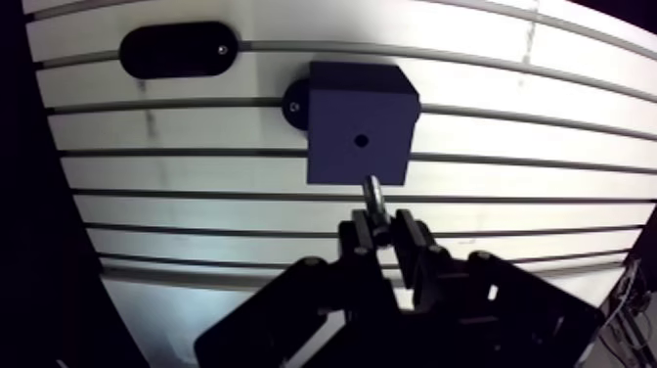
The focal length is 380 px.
[request] So how far away from us is the black oval holder near (x=179, y=49) in this picture?
[a] 18 centimeters [b] 27 centimeters [c] 12 centimeters [d] 8 centimeters
[reply] [b]
[request] How far into the scene is the dark blue block near (x=337, y=118), counting from the camera?
[a] 13 centimeters [b] 25 centimeters
[reply] [b]
[request] Need depth of point (x=189, y=288) from the camera.
[a] 29 centimeters [b] 44 centimeters
[reply] [b]
[request] does point (x=423, y=183) sit closer to the lens than point (x=380, y=49) does
[a] Yes [b] No
[reply] [b]
[request] At what distance from the camera does the slotted table near (x=196, y=207) appear?
[a] 25 centimeters [b] 38 centimeters
[reply] [b]
